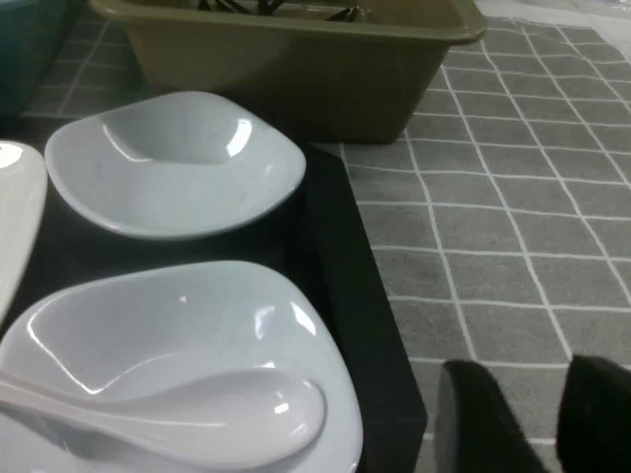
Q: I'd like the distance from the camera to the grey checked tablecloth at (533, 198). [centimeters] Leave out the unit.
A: 38.1
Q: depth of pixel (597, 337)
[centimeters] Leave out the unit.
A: 29.7
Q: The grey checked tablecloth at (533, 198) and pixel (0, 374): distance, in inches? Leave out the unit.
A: 12.3
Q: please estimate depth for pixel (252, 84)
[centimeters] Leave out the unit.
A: 36.4
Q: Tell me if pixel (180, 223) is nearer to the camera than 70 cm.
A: yes
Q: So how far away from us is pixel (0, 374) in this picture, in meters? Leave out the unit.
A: 0.209
